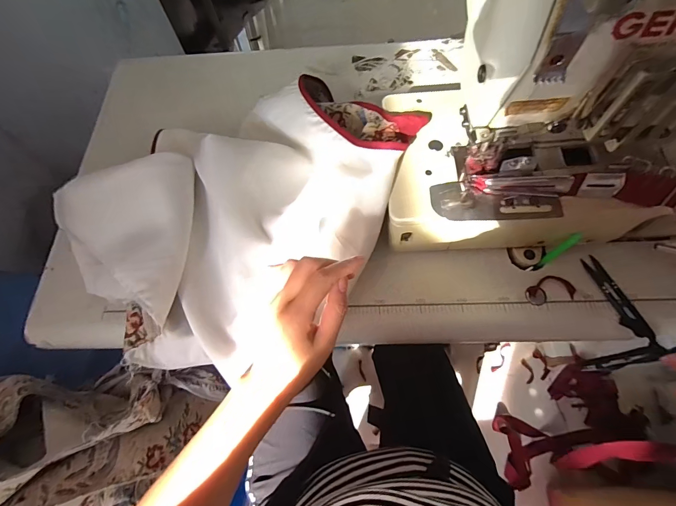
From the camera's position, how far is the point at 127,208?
40.3 centimetres

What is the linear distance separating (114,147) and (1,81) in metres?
0.747

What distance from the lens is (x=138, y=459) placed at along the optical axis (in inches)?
17.78

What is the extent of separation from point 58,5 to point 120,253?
37.99 inches

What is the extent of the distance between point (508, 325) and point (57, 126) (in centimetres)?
139.2

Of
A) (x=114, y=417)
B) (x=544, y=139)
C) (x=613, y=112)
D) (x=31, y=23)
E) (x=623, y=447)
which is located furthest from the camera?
(x=31, y=23)

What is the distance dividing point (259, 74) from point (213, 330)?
453mm

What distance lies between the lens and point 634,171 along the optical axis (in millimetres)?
325

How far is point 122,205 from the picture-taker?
40.2cm

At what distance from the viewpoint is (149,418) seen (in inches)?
18.17

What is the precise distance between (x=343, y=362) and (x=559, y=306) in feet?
2.540

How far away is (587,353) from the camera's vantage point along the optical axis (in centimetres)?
104.4

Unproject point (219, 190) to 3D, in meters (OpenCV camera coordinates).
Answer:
(-0.147, -0.077, 0.420)

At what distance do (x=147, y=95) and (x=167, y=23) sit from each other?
3.221 feet

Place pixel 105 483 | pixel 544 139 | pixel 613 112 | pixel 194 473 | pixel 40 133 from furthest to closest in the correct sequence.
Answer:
pixel 40 133, pixel 105 483, pixel 544 139, pixel 194 473, pixel 613 112

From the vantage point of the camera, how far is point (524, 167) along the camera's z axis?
0.341 metres

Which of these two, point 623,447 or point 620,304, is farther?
point 623,447

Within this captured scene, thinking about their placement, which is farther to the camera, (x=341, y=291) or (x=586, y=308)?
(x=586, y=308)

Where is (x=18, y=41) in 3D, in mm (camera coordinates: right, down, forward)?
(-861, -571, 911)

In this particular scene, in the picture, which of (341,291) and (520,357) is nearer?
(341,291)

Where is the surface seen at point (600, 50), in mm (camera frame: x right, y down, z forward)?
(164, -127, 211)

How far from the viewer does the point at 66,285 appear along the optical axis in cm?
46.1

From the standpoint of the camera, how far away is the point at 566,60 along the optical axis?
0.716ft
